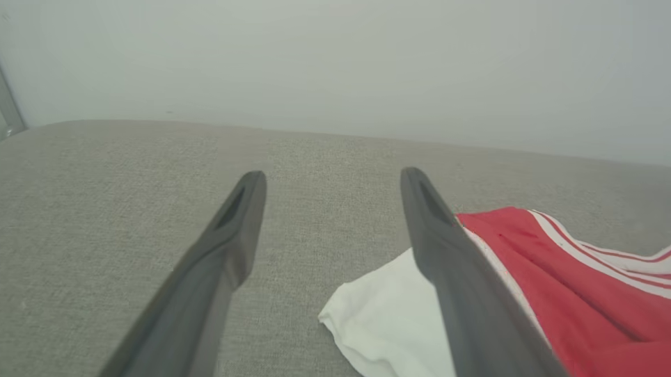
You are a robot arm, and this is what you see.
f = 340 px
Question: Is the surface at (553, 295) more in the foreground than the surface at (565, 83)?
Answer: Yes

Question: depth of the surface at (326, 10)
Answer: That's 47.7 centimeters.

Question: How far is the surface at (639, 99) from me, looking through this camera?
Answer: 54.1 centimeters or so.

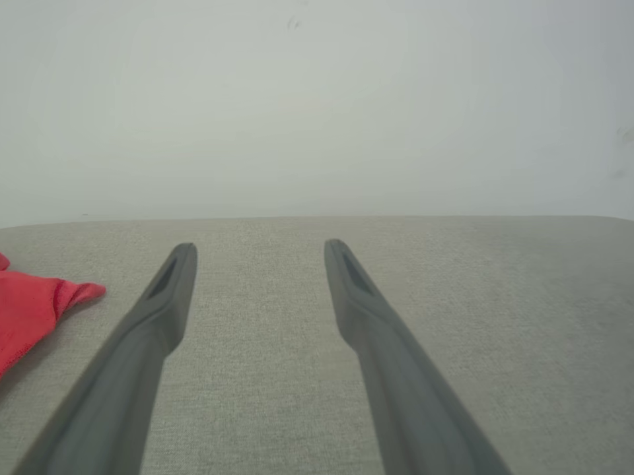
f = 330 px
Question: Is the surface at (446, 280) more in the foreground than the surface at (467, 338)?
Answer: No

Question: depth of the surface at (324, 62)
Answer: That's 51.5 centimeters.

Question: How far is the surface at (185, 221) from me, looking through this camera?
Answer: 42.5 centimeters or so.

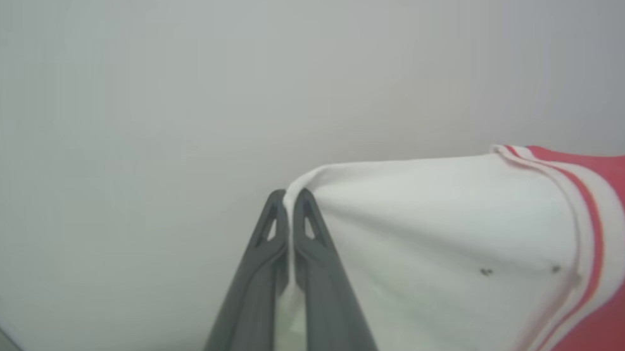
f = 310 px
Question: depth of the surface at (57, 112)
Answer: That's 32.2 centimeters.

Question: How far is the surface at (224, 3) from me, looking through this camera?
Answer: 30.9 centimeters or so.

